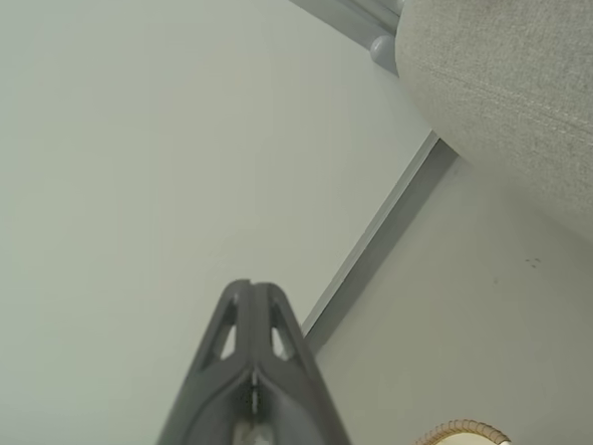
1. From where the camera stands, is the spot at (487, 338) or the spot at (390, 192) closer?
the spot at (487, 338)
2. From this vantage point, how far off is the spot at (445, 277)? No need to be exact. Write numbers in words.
seven hundred fifty-six millimetres
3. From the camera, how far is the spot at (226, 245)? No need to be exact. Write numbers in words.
seven hundred ninety-nine millimetres
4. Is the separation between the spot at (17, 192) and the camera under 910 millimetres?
yes
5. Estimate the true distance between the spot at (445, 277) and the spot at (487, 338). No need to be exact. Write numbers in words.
one hundred twenty-seven millimetres
